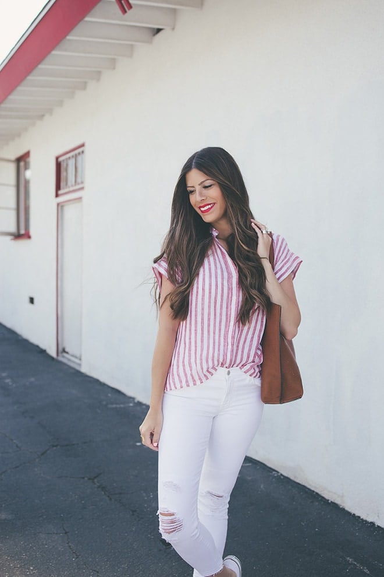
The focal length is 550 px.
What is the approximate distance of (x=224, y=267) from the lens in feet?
6.92

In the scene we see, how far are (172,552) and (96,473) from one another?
1149 millimetres

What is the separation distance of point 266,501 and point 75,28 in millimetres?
4324

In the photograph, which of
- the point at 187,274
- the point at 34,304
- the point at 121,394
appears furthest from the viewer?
the point at 34,304

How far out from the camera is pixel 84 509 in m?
3.29

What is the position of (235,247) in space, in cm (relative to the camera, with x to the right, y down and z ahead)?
(17, -16, 212)

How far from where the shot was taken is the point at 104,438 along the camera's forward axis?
4562mm

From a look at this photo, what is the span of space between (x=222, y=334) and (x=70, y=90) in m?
5.92

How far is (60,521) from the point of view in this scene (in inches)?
123

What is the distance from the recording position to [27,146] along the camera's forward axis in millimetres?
9234

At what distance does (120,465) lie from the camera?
398cm

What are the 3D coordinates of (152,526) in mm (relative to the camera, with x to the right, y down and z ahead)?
(-221, 1340, 3105)

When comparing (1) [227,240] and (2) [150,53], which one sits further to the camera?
(2) [150,53]

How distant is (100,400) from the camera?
19.0ft

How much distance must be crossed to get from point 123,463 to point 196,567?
1967 millimetres

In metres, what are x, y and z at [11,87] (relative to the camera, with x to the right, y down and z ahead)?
(-2.11, -2.35, 6.45)

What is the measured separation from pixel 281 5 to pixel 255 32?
298 millimetres

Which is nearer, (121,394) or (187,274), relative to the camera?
(187,274)

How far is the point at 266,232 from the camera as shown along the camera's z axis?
2104 mm

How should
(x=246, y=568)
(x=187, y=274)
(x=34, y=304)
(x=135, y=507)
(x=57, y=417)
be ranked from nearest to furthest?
1. (x=187, y=274)
2. (x=246, y=568)
3. (x=135, y=507)
4. (x=57, y=417)
5. (x=34, y=304)

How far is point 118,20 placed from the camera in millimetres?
4766

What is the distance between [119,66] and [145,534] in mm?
4900

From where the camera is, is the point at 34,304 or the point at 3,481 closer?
the point at 3,481
